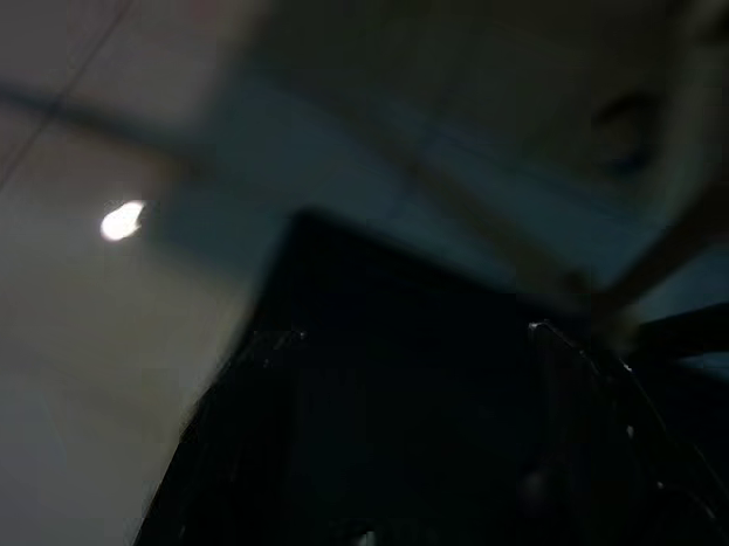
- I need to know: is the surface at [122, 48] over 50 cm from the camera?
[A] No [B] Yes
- [B] Yes
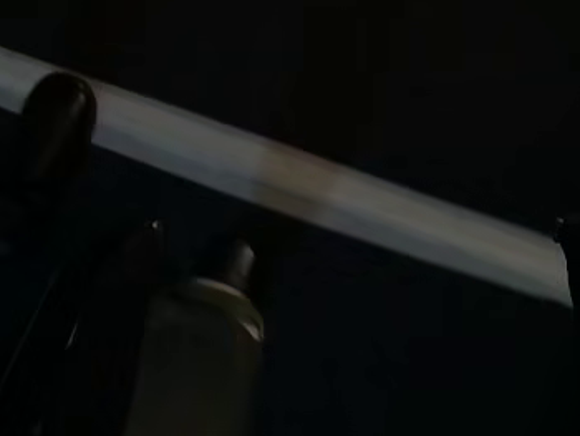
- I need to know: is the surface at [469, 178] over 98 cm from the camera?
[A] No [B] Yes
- [A] No
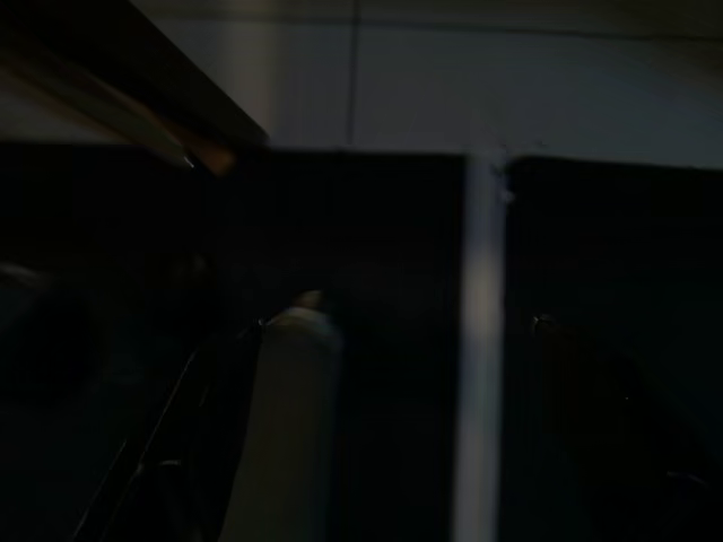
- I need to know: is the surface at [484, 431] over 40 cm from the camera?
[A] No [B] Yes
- [B] Yes
